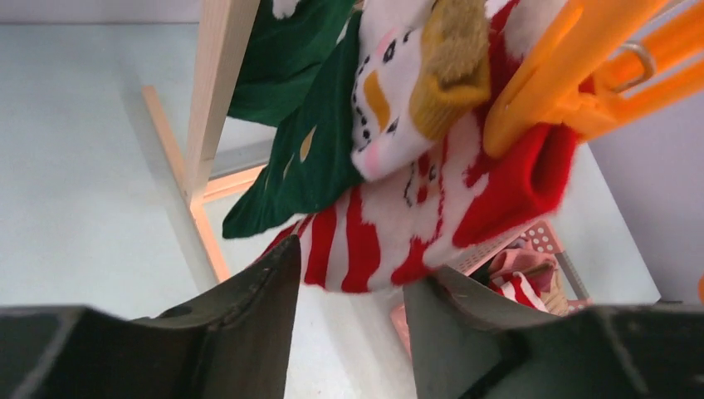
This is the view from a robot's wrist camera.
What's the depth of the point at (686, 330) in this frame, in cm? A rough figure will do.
Around 3 centimeters
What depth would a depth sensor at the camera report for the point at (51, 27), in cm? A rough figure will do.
Around 38 centimeters
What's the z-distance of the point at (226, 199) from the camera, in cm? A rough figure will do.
Around 42 centimeters
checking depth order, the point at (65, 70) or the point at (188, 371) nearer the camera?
The point at (188, 371)
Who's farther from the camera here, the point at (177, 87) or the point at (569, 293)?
The point at (569, 293)
